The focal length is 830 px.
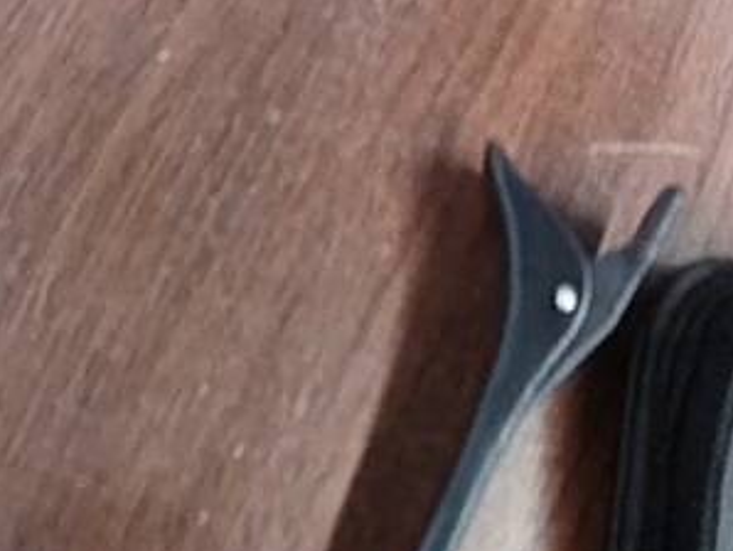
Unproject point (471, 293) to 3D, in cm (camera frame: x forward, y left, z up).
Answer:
(10.6, -1.3, -0.2)

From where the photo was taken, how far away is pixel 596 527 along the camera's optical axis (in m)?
0.105

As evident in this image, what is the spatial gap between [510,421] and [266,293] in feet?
0.108

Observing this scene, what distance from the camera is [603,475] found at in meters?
0.106

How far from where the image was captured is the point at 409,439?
101 mm

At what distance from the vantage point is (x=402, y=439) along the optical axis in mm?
101

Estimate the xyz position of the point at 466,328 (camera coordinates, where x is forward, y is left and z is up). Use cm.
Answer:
(10.5, -1.3, -0.7)

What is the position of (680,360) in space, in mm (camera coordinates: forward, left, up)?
(100, -40, -10)

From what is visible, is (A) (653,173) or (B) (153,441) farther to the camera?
(A) (653,173)

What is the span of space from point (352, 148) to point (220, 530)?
5.1cm

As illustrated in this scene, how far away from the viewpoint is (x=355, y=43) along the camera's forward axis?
10.9cm

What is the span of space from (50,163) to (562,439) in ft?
0.244

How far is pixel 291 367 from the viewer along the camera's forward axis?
99 millimetres

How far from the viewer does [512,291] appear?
3.84 inches

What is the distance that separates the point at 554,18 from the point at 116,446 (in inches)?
3.35

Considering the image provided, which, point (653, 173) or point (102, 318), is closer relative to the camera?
point (102, 318)

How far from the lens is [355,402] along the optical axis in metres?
0.100

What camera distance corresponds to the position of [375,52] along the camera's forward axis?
109 mm

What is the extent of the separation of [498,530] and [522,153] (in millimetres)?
50

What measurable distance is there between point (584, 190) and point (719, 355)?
0.030 m
